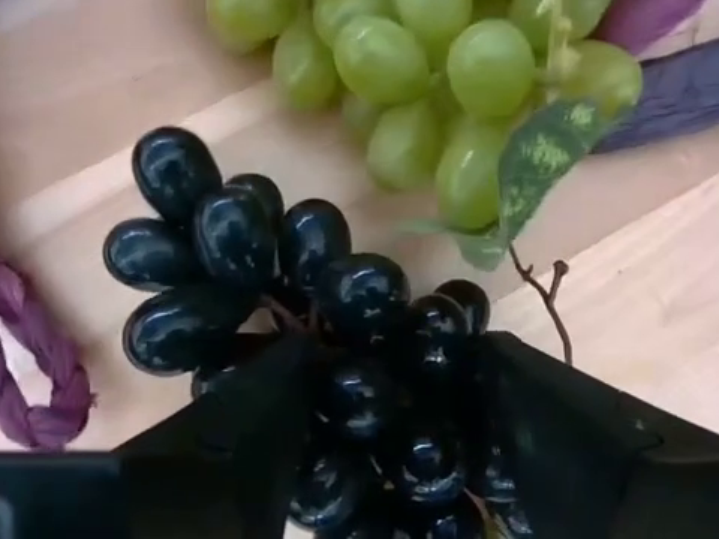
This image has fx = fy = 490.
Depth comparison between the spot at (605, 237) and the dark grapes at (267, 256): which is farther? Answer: The spot at (605, 237)
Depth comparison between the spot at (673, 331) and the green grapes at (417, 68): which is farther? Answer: The spot at (673, 331)
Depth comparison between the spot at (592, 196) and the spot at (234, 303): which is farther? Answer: The spot at (592, 196)
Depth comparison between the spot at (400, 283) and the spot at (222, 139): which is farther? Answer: The spot at (222, 139)
